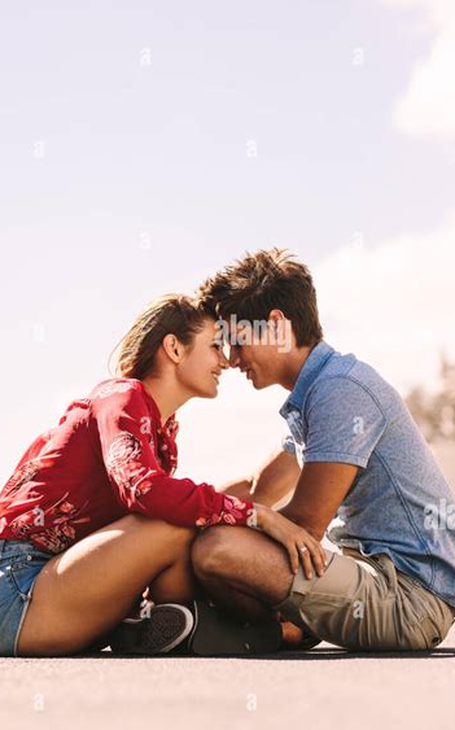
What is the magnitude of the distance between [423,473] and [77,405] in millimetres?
1257

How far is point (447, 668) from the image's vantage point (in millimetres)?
3204

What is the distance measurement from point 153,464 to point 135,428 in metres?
0.14

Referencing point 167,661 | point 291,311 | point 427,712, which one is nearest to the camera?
point 427,712

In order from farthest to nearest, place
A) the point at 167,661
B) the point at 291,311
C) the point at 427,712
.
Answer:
the point at 291,311
the point at 167,661
the point at 427,712

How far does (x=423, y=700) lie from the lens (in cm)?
264

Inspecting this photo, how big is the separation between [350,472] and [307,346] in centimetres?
64

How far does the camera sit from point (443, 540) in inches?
154

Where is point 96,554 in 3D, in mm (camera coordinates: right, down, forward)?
(-419, 605, 3605)

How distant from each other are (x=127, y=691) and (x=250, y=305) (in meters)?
1.83

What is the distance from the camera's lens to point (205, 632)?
3.72 meters

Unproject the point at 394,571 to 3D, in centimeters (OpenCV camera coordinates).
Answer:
(58, 71, 387)

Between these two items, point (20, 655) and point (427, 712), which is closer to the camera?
point (427, 712)

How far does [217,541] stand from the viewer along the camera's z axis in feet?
11.9

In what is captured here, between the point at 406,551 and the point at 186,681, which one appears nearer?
the point at 186,681

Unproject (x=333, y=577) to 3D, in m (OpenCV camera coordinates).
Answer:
(0.35, 0.70, 3.70)

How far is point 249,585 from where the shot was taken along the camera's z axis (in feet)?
12.1

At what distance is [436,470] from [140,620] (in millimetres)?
1168

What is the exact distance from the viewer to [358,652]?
12.8ft

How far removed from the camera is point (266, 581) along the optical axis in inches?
145

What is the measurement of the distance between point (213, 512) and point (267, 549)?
22 centimetres

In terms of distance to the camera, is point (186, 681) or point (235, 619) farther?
point (235, 619)

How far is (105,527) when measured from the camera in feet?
12.3
